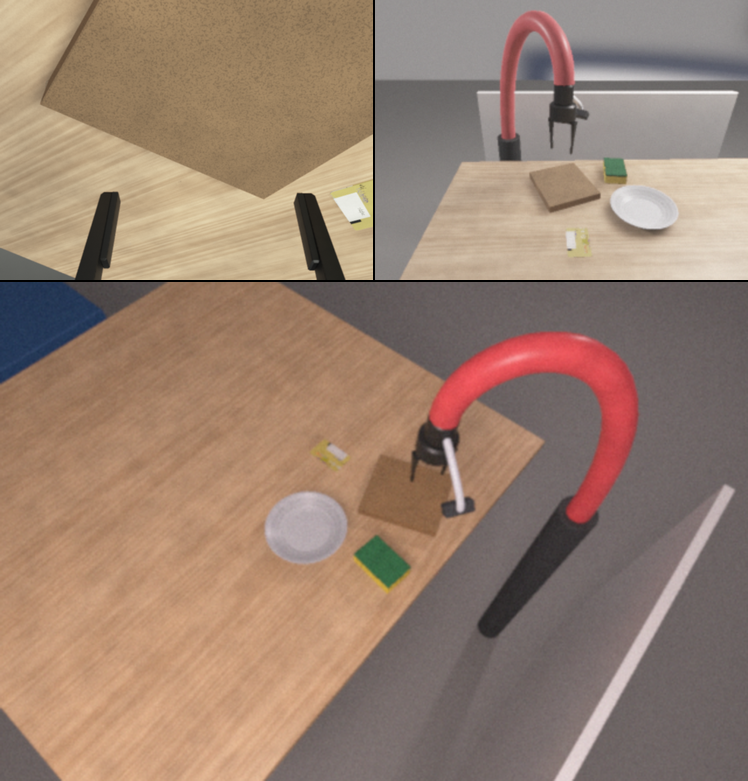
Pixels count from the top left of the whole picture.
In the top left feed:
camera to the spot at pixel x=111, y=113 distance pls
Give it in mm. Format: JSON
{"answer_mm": 219}
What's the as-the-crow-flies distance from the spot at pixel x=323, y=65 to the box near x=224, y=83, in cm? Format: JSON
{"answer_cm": 5.1}
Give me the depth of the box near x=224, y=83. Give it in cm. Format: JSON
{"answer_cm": 20.1}
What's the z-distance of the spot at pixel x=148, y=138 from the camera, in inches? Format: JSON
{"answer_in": 9.3}
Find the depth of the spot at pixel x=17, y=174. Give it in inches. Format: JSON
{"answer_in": 12.1}
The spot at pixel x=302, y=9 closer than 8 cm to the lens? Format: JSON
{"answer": false}
